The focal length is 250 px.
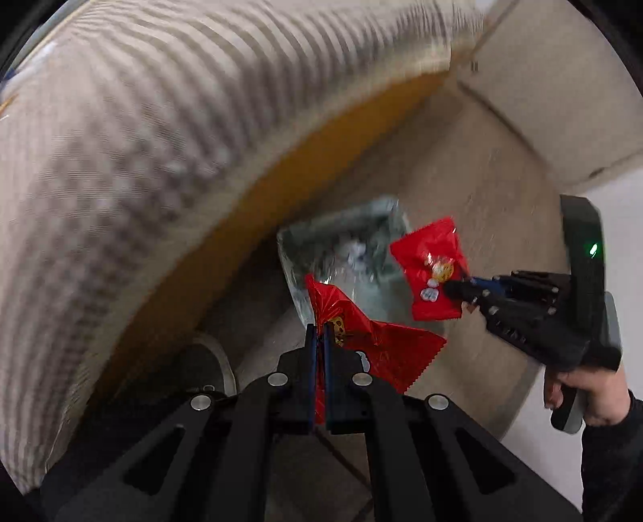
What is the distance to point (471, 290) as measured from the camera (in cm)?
17.5

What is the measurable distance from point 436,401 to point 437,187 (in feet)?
2.088

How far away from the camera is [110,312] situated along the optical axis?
115 millimetres

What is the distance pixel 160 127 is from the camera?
0.078 m

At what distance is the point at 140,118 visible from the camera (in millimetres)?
69

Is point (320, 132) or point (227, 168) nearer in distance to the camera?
point (227, 168)

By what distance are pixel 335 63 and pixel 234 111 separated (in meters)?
0.079

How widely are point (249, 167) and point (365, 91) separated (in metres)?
0.131

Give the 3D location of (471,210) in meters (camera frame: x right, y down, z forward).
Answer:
(0.423, -0.163, 0.573)

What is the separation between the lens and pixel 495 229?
583mm

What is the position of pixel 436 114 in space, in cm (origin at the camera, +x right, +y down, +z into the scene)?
(39.7, -51.8, 63.9)

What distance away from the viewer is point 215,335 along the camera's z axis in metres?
0.456

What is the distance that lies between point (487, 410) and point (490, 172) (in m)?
0.718

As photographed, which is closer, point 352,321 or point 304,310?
point 352,321

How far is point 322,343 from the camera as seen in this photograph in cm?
11.1

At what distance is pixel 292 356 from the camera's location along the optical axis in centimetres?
9.6

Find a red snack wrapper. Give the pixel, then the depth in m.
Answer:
(386, 345), 0.128 m

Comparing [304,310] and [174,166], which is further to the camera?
[304,310]
